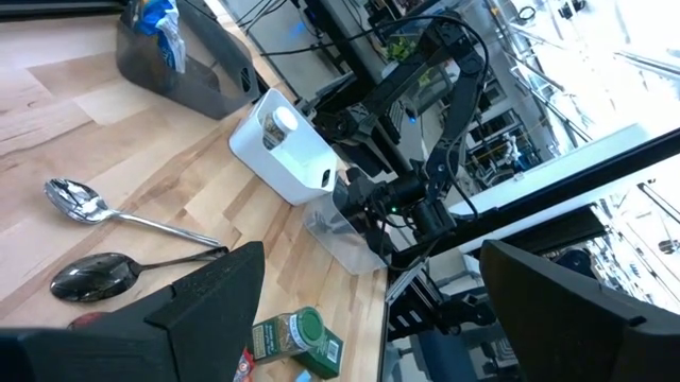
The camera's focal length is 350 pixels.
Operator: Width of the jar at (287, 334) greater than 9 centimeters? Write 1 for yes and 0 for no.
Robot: 0
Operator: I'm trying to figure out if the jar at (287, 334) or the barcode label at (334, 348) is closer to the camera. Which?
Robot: The jar.
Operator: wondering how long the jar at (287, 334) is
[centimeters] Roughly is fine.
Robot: About 9 centimeters.
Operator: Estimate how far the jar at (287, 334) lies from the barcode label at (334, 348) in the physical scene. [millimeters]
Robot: About 166 millimeters.
